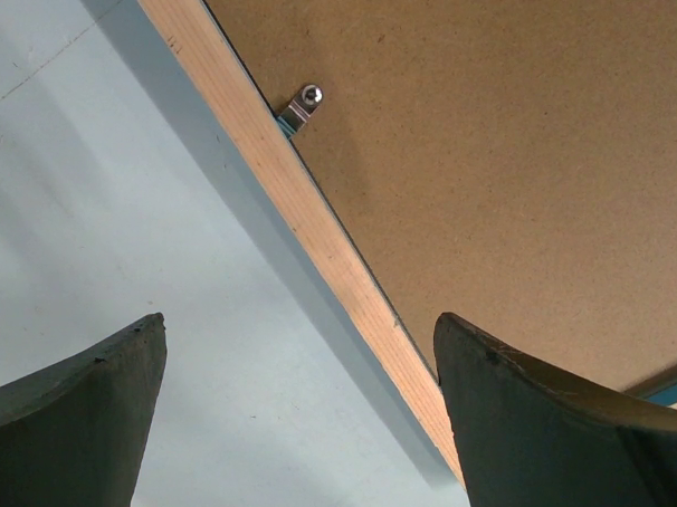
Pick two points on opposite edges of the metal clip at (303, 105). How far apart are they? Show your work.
Physical size ≈ 1.8 cm
Endpoints: (282, 130), (318, 88)
Size in the image = √((318 − 282)² + (130 − 88)²) = 55 px
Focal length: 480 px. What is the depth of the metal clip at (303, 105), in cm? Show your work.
Depth = focal length × physical size / size in the image = 480 × 1.8 / 55 = 15.7 cm
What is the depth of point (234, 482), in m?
0.238
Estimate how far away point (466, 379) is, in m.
0.120
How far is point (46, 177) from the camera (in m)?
0.167
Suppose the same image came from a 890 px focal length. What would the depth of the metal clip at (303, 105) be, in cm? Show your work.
Depth = focal length × physical size / size in the image = 890 × 1.8 / 55 = 29.1 cm
